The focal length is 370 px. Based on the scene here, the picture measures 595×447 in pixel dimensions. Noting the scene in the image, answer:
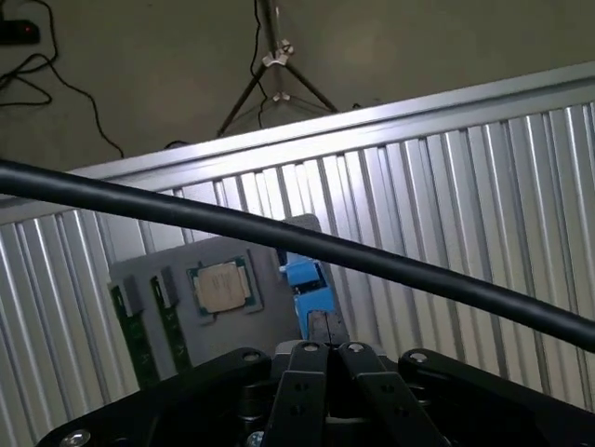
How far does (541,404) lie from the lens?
8.3 centimetres

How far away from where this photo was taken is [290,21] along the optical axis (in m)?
1.199

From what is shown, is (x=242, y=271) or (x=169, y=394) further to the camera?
(x=242, y=271)

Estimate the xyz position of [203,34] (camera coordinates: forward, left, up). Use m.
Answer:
(1.188, 0.308, 0.630)

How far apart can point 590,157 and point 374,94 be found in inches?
36.22

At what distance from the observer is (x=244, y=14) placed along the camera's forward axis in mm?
1185

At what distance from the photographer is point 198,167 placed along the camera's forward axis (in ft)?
1.154

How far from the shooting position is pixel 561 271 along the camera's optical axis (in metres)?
0.359

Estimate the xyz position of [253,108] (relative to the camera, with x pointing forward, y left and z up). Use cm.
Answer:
(113.0, 13.6, 36.7)

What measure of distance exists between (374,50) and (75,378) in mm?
1207

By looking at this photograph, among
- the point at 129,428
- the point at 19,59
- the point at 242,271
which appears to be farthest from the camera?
the point at 19,59

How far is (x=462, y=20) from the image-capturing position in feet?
3.915

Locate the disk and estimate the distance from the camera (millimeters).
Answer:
(306, 279), 189 millimeters

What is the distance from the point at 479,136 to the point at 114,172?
0.352m

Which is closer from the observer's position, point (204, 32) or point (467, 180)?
point (467, 180)

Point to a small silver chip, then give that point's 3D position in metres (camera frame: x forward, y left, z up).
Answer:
(220, 285), at (0.336, 0.070, -0.053)

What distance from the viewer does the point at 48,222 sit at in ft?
1.155

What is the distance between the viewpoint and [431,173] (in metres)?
0.355

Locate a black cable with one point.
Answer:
(279, 237)

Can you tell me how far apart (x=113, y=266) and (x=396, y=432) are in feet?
1.128
